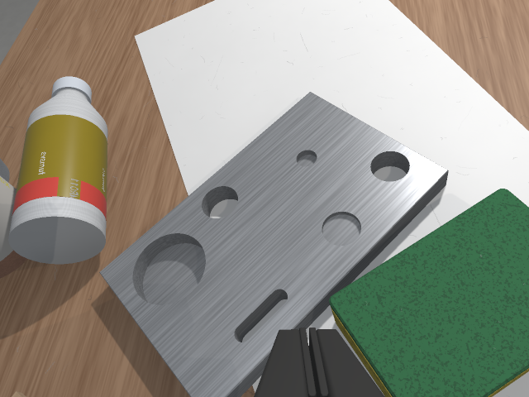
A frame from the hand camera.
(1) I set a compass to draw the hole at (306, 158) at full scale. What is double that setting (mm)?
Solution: about 14 mm
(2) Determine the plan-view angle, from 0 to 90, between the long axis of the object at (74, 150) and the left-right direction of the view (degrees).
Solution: about 79°
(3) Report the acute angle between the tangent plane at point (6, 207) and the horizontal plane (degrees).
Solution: about 90°
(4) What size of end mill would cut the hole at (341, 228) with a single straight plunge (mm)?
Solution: about 23 mm
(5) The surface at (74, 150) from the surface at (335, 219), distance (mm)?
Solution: about 180 mm
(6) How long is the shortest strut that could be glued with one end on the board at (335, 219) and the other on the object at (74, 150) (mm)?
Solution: about 17 mm
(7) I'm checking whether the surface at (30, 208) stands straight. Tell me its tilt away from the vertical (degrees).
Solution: about 87°
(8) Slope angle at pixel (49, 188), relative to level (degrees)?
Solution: about 19°
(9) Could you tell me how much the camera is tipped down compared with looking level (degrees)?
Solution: about 54°
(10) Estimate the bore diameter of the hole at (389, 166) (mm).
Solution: about 23 mm
